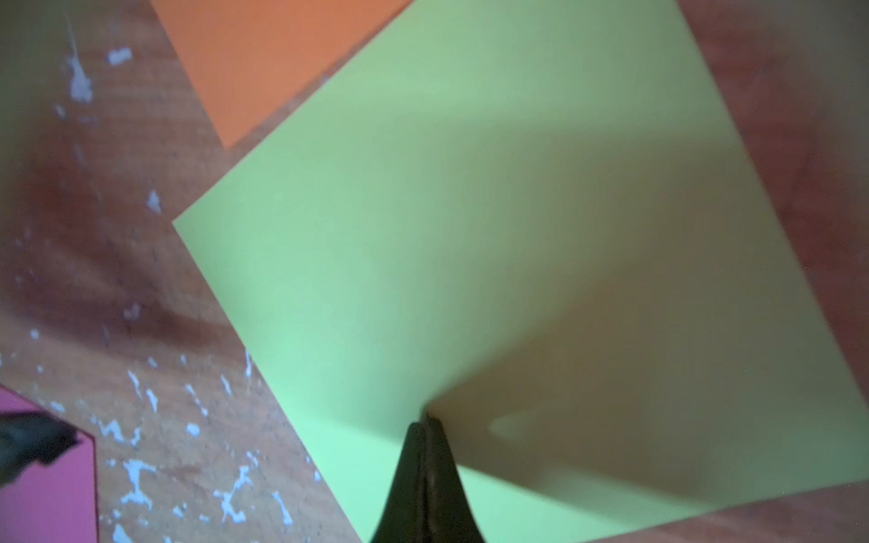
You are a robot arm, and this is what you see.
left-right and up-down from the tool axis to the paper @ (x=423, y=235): 0.001 m to the left and 0.056 m up
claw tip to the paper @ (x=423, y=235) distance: 0.059 m
